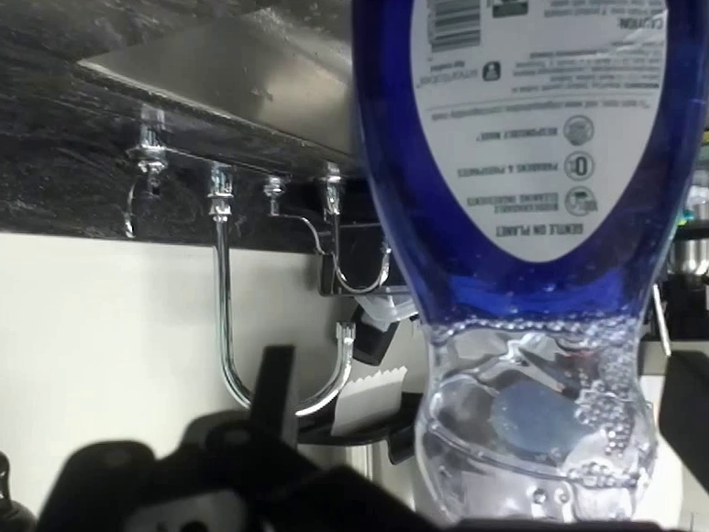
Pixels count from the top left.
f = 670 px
Q: depth of pixel (x=551, y=299)
Measure in metres. Leave out the unit.
A: 0.199
Q: From this vantage point, how far off is pixel (x=493, y=227)? Measure in metres. Leave out the unit.
A: 0.202
Q: How far does the camera sit from pixel (x=222, y=401)? Measure in metres. Leave out the unit.
A: 0.842
Q: Work out how far pixel (x=196, y=94) is from the camera's viewpoint. Measure in metres. Leave out the unit.
A: 0.554
Q: If I'm looking through this camera, how far away is pixel (x=117, y=343)? Measure in metres. Leave out the unit.
A: 0.704
Q: Pixel (x=578, y=74) closer than 0.13 m to the lens?
A: No.
Q: What's the z-distance of pixel (x=412, y=72) from the camera? Measure in metres. Leave out the unit.
A: 0.210
